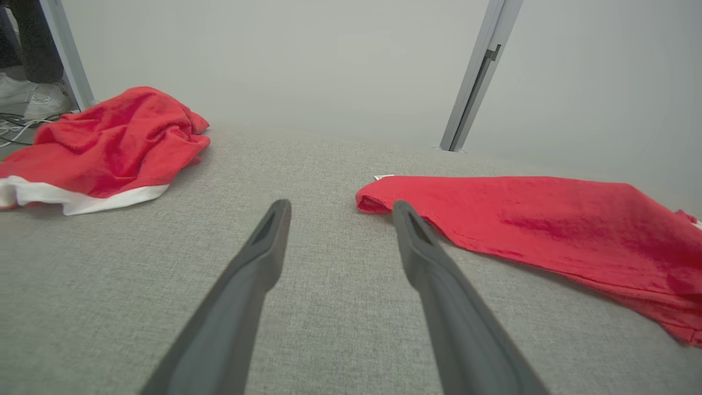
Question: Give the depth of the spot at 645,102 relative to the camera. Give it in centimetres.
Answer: roughly 62.1cm

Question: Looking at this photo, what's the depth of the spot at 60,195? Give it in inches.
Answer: roughly 8.5in

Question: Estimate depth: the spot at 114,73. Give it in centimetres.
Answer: roughly 69.2cm

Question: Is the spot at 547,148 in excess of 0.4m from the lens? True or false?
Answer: true

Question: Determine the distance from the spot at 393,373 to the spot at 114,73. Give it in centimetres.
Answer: roughly 94.9cm

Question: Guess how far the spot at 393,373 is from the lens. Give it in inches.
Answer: roughly 6.2in

